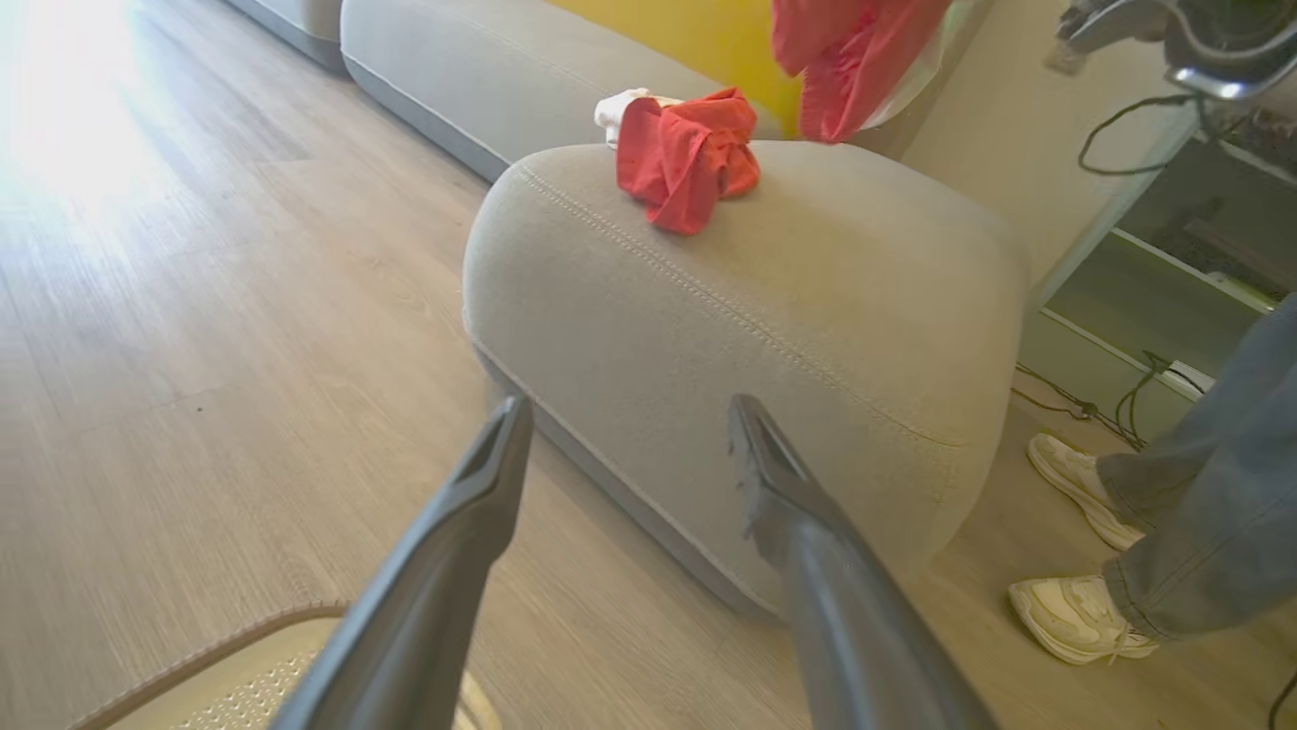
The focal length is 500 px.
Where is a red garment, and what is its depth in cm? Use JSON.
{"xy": [686, 163], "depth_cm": 41.1}
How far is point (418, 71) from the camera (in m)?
1.171
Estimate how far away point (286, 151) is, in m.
1.062
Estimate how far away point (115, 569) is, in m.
0.424
